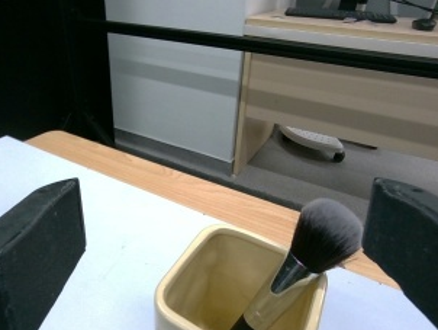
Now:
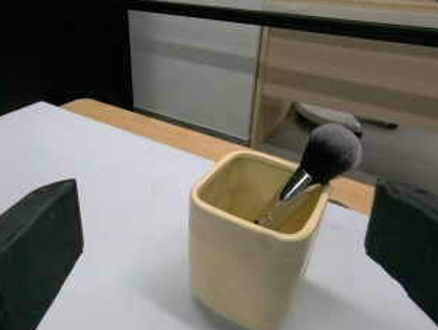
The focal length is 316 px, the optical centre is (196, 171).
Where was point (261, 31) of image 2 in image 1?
[243, 55]
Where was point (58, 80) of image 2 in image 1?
[35, 103]
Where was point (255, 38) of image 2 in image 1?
[238, 62]
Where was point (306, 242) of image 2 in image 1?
out of view
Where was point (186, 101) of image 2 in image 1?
[168, 122]
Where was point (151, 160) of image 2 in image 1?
[123, 208]
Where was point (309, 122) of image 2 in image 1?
[292, 143]
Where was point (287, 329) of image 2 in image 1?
out of view
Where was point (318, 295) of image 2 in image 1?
out of view
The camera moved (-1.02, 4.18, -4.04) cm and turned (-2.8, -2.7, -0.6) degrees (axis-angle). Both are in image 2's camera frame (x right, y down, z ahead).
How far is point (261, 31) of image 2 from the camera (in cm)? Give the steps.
Match in image 1: (243, 55)
Lens distortion: small
Corrected for the turn = (243, 55) rotated by (2.8, 2.7, 0.6) degrees = (261, 37)
Parallax in y = 37 - 31 = 6 px, too small to triangulate
Estimated depth ≈ 133.2 cm
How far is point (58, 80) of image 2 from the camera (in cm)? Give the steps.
Match in image 1: (35, 103)
Lens distortion: small
Corrected for the turn = (35, 103) rotated by (2.8, 2.7, 0.6) degrees = (52, 87)
Parallax in y = 87 - 80 = 7 px, too small to triangulate
Estimated depth ≈ 155.3 cm
